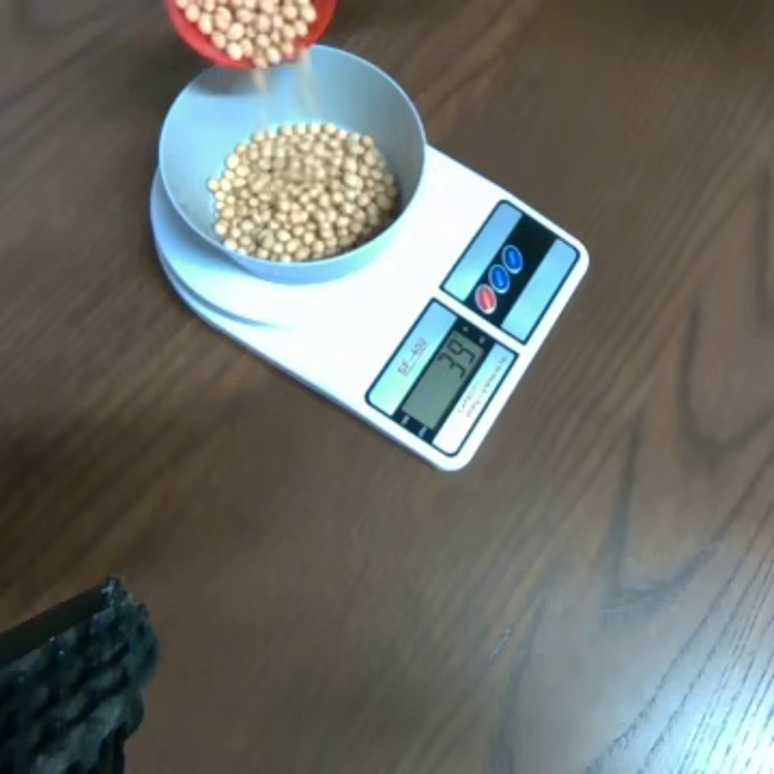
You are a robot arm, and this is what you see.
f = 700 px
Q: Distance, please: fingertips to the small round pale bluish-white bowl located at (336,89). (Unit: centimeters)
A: Roughly 32.4 cm.
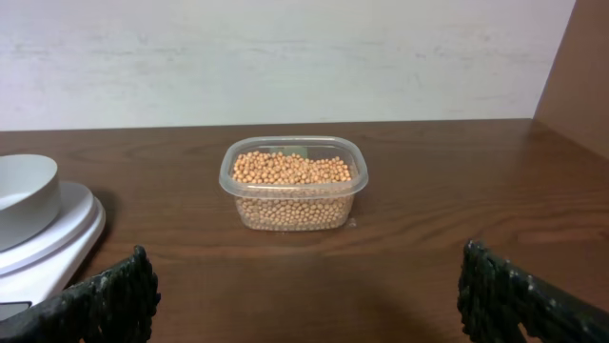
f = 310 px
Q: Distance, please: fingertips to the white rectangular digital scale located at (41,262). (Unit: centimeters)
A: Roughly 30.6 cm.
